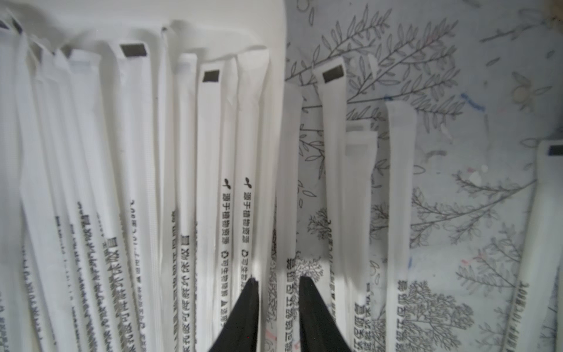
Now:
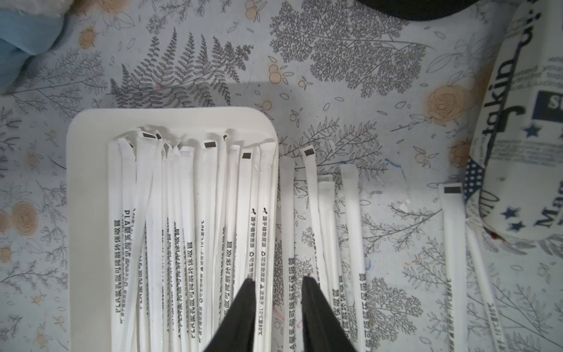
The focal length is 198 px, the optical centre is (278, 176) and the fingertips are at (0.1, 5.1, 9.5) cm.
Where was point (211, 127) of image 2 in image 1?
[139, 17]
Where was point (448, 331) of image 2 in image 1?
[504, 346]
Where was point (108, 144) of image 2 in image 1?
out of view
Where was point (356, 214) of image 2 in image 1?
[405, 187]
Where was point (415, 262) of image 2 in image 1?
[477, 259]
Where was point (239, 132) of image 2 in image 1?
[197, 29]
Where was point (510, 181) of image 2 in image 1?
out of view
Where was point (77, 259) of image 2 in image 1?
out of view
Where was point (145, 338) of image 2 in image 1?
out of view
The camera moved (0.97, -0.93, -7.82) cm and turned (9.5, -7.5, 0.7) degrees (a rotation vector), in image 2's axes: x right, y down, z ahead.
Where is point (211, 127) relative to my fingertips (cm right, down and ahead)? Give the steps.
Same point in image 1: (139, 17)
Lens distortion: small
Without the rotation = (139, 17) rotated by (-9.5, 7.5, -0.7) degrees = (185, 75)
Shift in y = 75 - 127 = -52 px
Pixels from centre = 75 - 176 = -101 px
Depth = (focal length * move down - pixels from centre * move ahead) / shift = (198 * (-0.93) - (-101) * (-7.82)) / (-52) = (-184.14 - 789.82) / (-52) = -973.96 / (-52) = 18.7 cm
Right of the camera ≈ -6.3 cm
Down from the camera ≈ -4.3 cm
Offset = (right, down, depth) - fingertips = (-6.3, -4.3, 18.7) - (0.1, 5.1, 9.5) = (-6.4, -9.4, 9.2) cm
Is that point where the fingertips would close? no
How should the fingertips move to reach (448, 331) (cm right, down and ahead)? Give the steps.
Same point in image 1: (504, 346)
Lens distortion: small
Without the rotation = (504, 346) rotated by (-9.5, 7.5, -0.7) degrees = (641, 459)
Shift in x = 641 - 448 = 193 px
Pixels from centre = 641 - 278 = 363 px
Depth = (focal length * move right - pixels from centre * move ahead) / shift = (198 * 0.97 - 363 * (-7.82)) / 193 = (192.06 - (-2838.66)) / 193 = 3030.72 / 193 = 15.7 cm
Right of the camera ≈ 13.6 cm
Down from the camera ≈ 11.6 cm
Offset = (right, down, depth) - fingertips = (13.6, 11.6, 15.7) - (0.1, 5.1, 9.5) = (13.5, 6.5, 6.2) cm
Is that point where the fingertips would close? no
